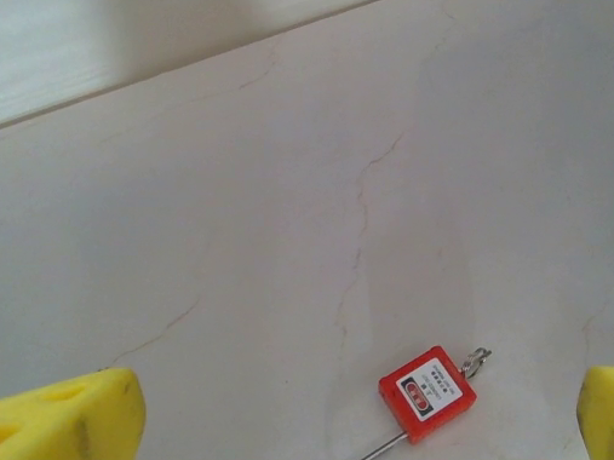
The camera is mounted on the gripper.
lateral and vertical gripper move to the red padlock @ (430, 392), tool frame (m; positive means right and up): [0.04, -0.14]
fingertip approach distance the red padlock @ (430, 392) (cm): 14
